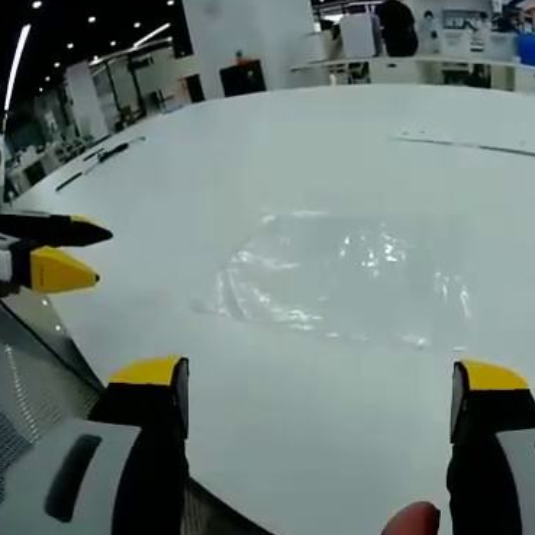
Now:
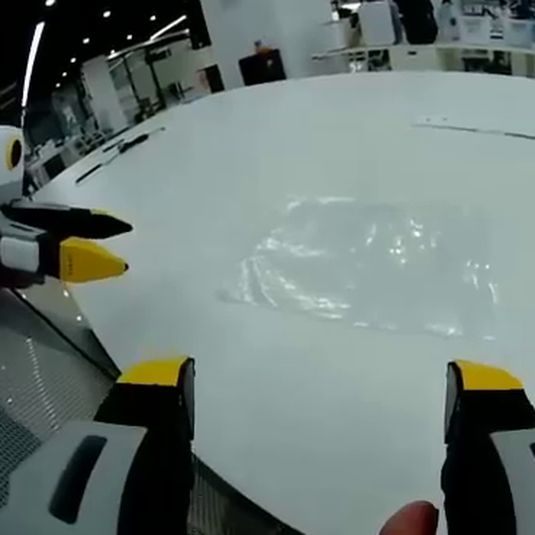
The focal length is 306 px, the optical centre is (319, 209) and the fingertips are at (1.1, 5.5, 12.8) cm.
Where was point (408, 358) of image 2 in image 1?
[385, 370]
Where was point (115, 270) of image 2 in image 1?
[86, 281]
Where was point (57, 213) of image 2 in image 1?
[36, 221]
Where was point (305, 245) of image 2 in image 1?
[280, 258]
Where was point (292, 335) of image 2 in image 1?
[266, 347]
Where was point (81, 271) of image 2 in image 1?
[52, 282]
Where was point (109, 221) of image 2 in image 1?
[89, 228]
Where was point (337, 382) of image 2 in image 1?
[310, 392]
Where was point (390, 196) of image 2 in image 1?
[366, 209]
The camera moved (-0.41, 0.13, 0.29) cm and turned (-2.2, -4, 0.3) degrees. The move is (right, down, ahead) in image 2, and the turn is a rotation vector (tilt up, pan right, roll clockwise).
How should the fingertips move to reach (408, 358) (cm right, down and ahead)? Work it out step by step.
In image 1: (385, 370)
Lens distortion: too large to triangulate
Depth ≈ 18.9 cm
Right of the camera ≈ 6.2 cm
Down from the camera ≈ 10.4 cm
From the fingertips = (right, down, depth) − fingertips = (6.2, 10.4, 18.9) − (1.1, 5.5, 12.8) = (5.1, 4.9, 6.1) cm
Would the fingertips close on that exact spot? no
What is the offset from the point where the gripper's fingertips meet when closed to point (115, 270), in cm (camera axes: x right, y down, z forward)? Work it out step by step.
In image 1: (86, 281)
Lens distortion: too large to triangulate
Depth ≈ 20.1 cm
Right of the camera ≈ -16.3 cm
Down from the camera ≈ 4.9 cm
From the fingertips = (right, down, depth) − fingertips = (-16.3, 4.9, 20.1) − (1.1, 5.5, 12.8) = (-17.4, -0.6, 7.3) cm
Would the fingertips close on that exact spot? no
